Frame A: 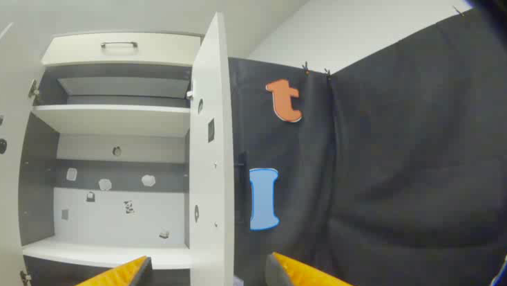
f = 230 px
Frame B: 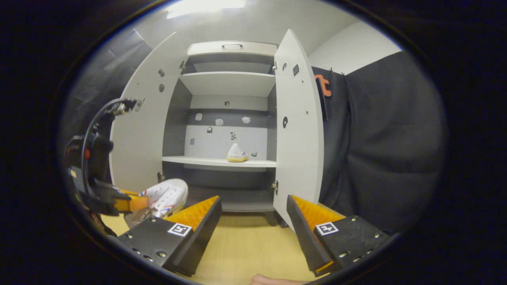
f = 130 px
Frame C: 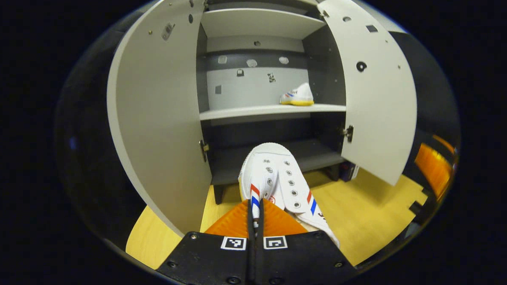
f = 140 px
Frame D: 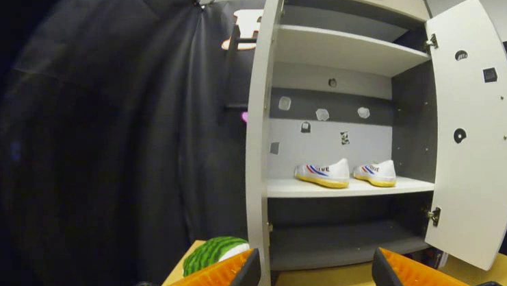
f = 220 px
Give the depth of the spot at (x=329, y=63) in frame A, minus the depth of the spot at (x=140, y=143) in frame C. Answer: 1.271 metres
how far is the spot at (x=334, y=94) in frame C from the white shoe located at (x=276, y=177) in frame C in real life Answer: About 0.482 metres
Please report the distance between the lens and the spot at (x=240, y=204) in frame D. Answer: About 0.943 metres
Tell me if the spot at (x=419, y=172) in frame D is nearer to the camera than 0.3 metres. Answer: No
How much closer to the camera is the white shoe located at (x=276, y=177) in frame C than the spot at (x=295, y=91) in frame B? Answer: 0.148 metres
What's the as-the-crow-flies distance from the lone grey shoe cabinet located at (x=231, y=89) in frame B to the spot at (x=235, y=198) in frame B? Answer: About 0.672 metres
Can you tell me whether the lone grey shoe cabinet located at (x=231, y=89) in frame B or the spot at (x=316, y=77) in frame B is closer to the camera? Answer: The lone grey shoe cabinet located at (x=231, y=89) in frame B
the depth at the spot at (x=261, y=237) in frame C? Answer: About 0.067 metres
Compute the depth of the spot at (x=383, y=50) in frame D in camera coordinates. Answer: About 0.516 metres
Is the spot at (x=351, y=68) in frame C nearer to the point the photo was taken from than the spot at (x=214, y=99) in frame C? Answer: Yes
